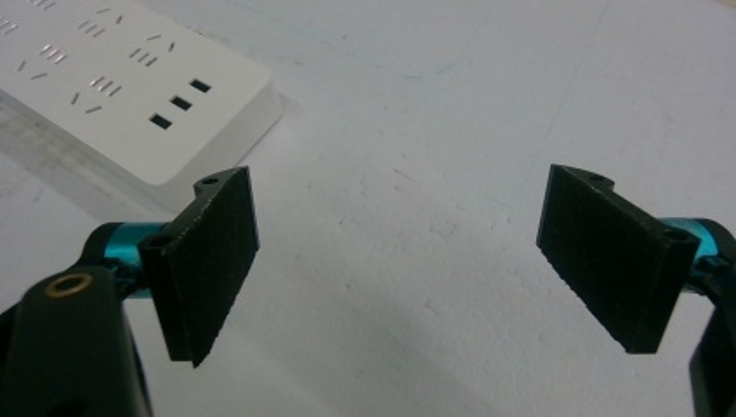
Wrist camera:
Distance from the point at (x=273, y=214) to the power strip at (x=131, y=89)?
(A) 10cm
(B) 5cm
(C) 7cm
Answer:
(A)
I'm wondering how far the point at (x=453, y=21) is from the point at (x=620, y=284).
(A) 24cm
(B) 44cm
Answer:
(A)
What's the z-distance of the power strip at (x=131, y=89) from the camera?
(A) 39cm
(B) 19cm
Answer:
(B)
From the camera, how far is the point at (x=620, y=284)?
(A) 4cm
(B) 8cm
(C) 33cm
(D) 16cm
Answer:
(B)
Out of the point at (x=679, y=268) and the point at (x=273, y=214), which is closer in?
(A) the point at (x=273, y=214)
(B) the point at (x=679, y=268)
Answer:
(B)
